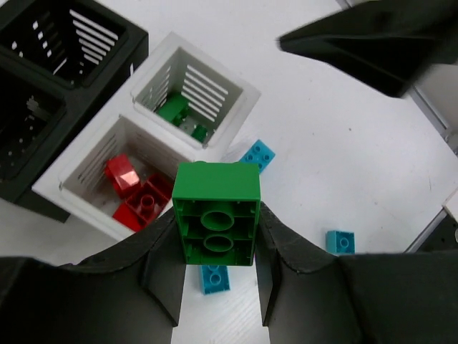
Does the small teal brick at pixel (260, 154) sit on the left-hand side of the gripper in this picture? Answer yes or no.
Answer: no
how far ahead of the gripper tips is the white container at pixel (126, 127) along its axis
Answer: 11.2 centimeters
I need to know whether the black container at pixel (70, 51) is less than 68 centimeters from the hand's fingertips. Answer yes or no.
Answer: yes
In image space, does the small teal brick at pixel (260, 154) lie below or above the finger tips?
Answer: above
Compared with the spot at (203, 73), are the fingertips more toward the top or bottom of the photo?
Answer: bottom
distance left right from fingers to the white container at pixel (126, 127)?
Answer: 8.9 centimeters to the left
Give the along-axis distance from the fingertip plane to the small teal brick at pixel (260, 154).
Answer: 17.0 centimeters
